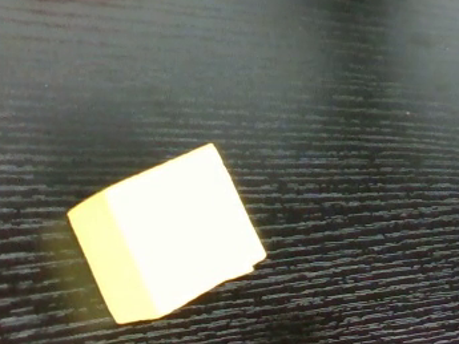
<question>Teleop here, how wide is the yellow cube at (166, 231) so I can set the jaws? Measure in mm. Write numbers in words.</question>
<answer>Forty-eight millimetres</answer>
<question>How much distance separates the camera from the yellow cube at (166, 231)? Measure in mm. Write numbers in words.</question>
<answer>Two hundred eighteen millimetres</answer>
